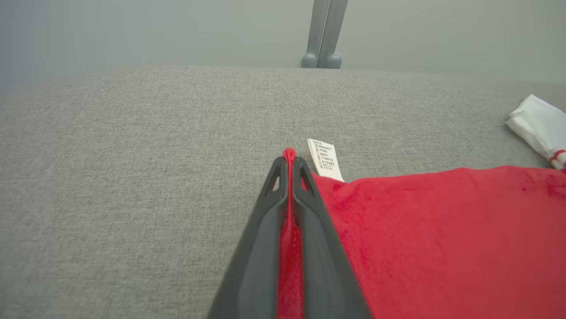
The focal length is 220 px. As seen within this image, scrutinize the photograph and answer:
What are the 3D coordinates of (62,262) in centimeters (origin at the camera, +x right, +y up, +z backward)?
(-11.8, -6.0, -10.9)

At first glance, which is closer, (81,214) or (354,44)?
(81,214)

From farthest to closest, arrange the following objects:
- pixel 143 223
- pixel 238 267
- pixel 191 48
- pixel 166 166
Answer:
pixel 191 48
pixel 166 166
pixel 143 223
pixel 238 267

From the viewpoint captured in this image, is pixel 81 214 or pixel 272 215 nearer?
pixel 272 215

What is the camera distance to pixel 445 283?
0.365ft

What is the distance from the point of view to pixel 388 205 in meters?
0.137

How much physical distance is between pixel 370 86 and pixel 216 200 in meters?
0.201

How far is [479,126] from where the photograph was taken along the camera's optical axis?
199 mm

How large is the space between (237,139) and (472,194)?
0.570 ft

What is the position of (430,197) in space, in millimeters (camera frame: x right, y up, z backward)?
(100, -31, -143)

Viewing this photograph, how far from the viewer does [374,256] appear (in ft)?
0.387

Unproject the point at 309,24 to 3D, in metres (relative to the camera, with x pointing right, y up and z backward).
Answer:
(0.063, 0.292, -0.489)

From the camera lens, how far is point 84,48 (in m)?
0.493

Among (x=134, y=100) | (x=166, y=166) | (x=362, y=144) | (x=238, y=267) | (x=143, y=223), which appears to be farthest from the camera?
(x=134, y=100)

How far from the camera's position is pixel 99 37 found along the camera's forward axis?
0.477 meters

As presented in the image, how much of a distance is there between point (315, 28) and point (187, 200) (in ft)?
1.645

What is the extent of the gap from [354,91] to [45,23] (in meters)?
0.677

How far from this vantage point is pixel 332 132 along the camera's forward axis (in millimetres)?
179

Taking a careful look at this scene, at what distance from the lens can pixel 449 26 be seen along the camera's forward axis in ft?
1.636

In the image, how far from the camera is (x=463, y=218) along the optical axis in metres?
0.135

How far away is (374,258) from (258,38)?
0.519 metres

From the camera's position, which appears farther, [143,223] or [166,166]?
[166,166]

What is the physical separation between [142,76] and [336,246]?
25.6cm
